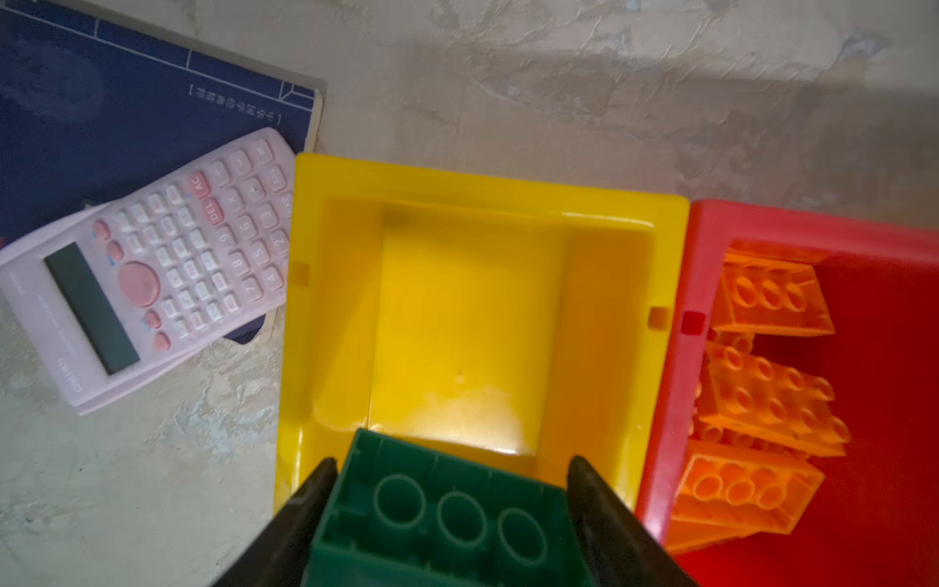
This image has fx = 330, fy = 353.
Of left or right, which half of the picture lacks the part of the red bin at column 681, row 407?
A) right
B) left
B
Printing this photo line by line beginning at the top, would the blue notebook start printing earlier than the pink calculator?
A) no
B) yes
B
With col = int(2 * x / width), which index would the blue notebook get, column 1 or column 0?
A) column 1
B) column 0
B
